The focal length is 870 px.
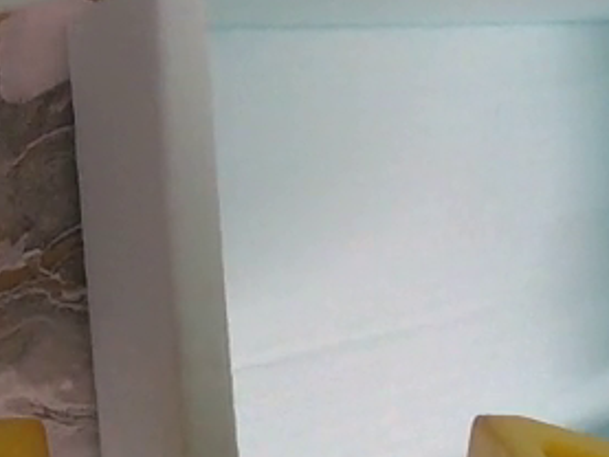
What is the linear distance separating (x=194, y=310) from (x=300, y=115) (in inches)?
2.33

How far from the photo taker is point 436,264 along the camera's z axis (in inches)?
6.46

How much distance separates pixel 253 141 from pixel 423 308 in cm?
4.7

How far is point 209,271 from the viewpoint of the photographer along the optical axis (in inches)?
3.77

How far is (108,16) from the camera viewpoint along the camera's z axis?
10.6cm

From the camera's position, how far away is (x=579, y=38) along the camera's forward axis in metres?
0.178

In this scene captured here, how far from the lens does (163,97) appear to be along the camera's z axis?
92 mm

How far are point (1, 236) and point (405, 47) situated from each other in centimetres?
7.8

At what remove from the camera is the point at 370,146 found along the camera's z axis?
154 mm

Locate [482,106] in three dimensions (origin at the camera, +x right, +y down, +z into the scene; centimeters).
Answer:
(3.4, -2.4, 16.7)

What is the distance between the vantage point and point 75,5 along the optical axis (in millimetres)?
125

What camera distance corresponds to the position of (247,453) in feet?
0.484

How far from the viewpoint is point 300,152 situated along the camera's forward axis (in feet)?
0.482

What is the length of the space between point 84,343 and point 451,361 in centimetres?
7.2

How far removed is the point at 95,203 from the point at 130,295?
0.060 feet

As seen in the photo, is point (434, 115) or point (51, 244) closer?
point (51, 244)

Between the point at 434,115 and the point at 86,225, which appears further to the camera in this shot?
the point at 434,115

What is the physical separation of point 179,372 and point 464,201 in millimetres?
85

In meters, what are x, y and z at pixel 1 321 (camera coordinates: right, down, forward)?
(-0.044, 0.014, 0.124)

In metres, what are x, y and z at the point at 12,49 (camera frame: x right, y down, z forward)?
(-0.042, -0.026, 0.121)
